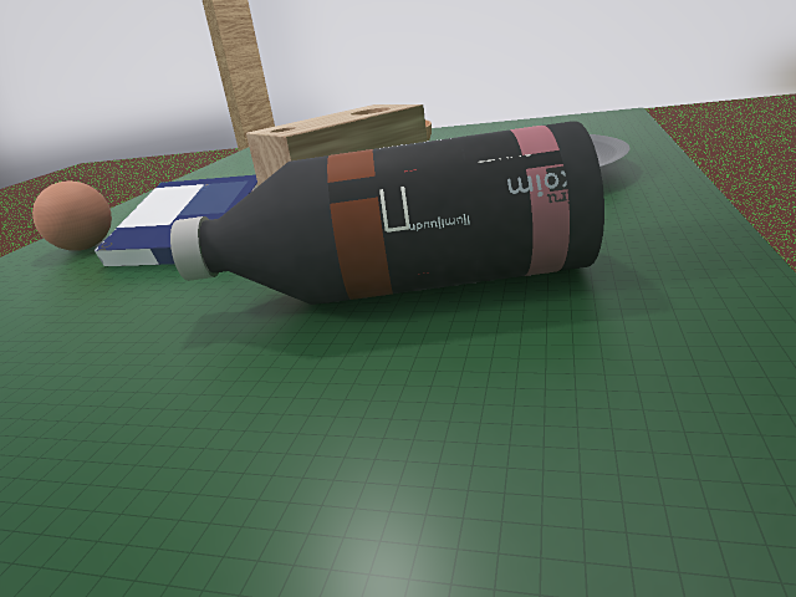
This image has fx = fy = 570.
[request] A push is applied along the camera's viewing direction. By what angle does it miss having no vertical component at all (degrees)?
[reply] 25°.
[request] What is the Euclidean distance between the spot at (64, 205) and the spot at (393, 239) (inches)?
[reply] 11.3 inches.
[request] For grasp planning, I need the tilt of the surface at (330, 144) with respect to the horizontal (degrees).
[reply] 90°.
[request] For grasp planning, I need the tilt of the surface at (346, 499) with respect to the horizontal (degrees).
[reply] 0°.
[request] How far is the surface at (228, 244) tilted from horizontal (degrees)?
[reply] 75°.
